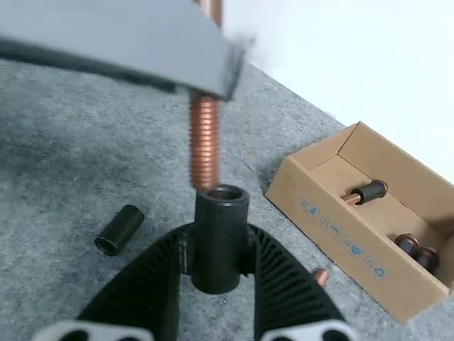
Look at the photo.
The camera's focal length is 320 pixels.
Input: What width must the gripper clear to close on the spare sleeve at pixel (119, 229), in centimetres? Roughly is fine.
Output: roughly 2 cm
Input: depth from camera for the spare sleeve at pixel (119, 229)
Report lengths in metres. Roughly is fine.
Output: 0.22 m or so.
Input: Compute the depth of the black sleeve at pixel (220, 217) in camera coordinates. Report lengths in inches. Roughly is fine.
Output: Somewhere near 4 in.
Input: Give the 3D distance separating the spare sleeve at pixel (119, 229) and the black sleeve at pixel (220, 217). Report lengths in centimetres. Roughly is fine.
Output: Straight line: 13 cm.
